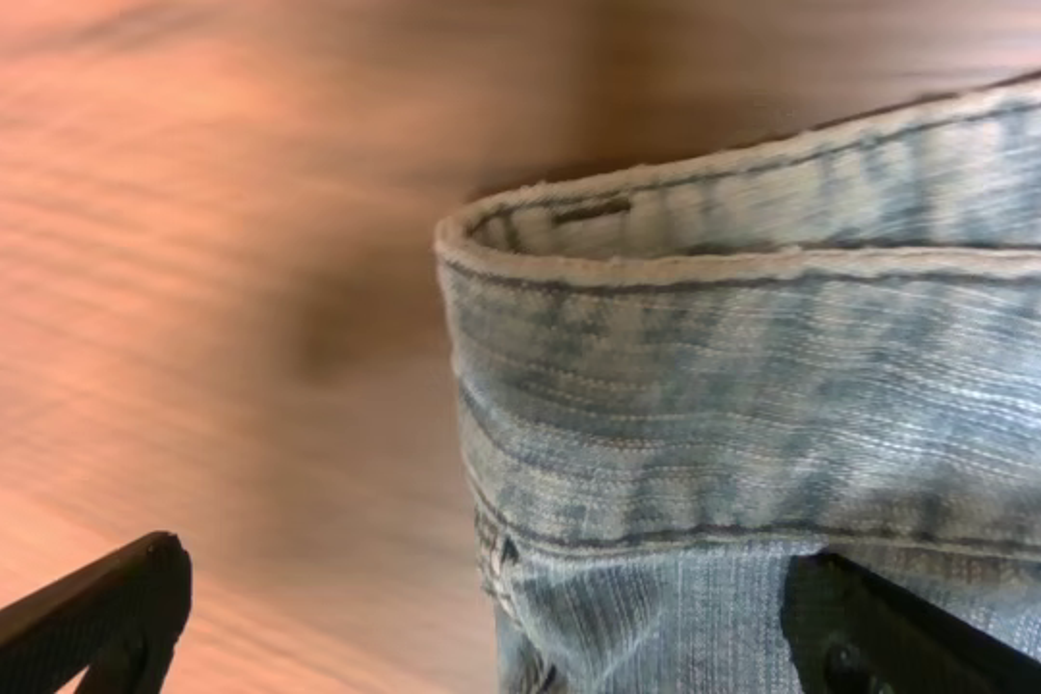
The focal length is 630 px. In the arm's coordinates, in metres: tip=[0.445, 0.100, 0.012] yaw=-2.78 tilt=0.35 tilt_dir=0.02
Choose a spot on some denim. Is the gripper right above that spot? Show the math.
Denim: at (779, 326)
Where the gripper would land: (508, 528)
Gap right in the image ≈ 0.036 m
Gap up in the image ≈ 0.039 m
Image right, in the arm's axes = (cos(yaw), sin(yaw)) = (cos(-2.78), sin(-2.78)) = (-0.935, -0.354)
Image up, in the arm's axes = (-sin(yaw), cos(yaw)) = (0.354, -0.935)
Move = gap right × image right + gap up × image up = 0.036 × (-0.935, -0.354) + 0.039 × (0.354, -0.935) = (-0.020, -0.049) m
Goal = tip + move = (0.445, 0.100) + (-0.020, -0.049) = (0.425, 0.051) m
Distance to move = √((-0.020)² + (-0.049)²) = 0.053 m
Lined up (within 0.02 m)? 0.053 ≥ 0.02, so no
